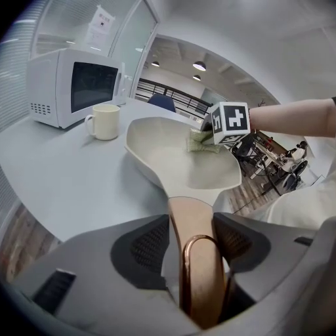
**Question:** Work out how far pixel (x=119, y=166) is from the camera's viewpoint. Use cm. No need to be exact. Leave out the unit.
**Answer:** 23

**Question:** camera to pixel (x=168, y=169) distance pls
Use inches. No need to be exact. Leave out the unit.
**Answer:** 11

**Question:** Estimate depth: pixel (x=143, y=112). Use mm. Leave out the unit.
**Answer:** 577

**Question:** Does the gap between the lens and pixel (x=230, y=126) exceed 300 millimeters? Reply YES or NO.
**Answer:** NO.

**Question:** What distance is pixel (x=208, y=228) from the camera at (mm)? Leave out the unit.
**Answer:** 80

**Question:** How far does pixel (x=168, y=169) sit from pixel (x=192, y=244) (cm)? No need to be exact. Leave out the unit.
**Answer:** 22

